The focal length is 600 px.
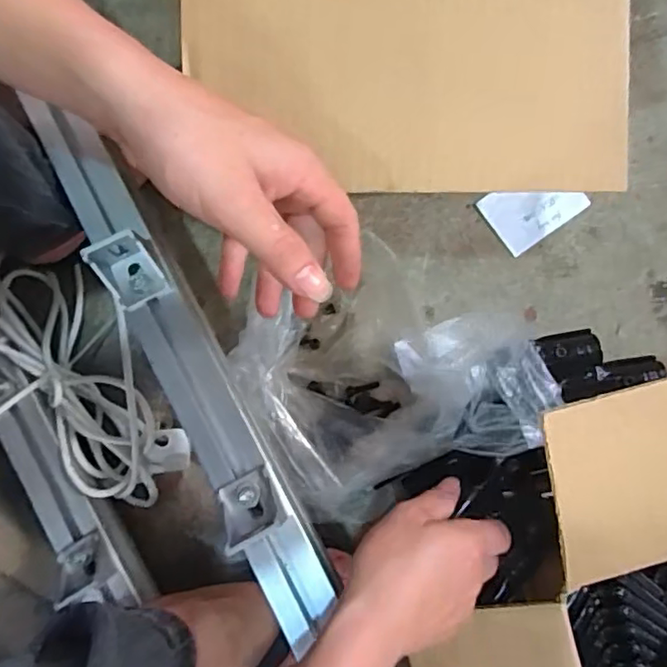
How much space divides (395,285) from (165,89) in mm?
324

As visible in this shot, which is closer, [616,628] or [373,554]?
[373,554]

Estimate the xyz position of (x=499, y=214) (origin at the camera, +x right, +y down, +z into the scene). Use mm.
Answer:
(168, -120, 583)

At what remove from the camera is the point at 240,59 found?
1.146ft

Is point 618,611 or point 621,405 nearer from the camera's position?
point 621,405

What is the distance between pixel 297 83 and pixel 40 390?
36.7cm

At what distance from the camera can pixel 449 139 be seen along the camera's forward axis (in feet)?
1.09

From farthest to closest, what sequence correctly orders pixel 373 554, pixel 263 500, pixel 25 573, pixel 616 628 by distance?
pixel 25 573, pixel 616 628, pixel 263 500, pixel 373 554

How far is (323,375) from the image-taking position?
22.48 inches

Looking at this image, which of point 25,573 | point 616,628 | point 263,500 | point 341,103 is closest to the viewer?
point 341,103

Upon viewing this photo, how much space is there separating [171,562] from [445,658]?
25.4 centimetres

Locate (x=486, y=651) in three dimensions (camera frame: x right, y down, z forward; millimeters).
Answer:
(110, 224, 438)

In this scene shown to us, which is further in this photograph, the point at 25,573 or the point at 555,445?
the point at 25,573

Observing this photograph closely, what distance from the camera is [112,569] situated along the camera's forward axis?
525 mm

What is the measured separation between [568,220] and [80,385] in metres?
0.48

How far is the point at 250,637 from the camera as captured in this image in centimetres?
46.9

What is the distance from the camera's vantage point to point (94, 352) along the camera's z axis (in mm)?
595

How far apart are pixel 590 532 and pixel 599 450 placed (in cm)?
5.8

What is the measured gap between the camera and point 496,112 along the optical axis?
0.33 meters

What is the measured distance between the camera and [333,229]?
1.073ft

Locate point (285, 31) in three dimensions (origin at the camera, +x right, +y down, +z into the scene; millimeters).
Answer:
(-27, -176, 341)

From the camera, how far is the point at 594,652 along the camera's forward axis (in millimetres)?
457

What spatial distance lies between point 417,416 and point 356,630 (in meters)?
0.22
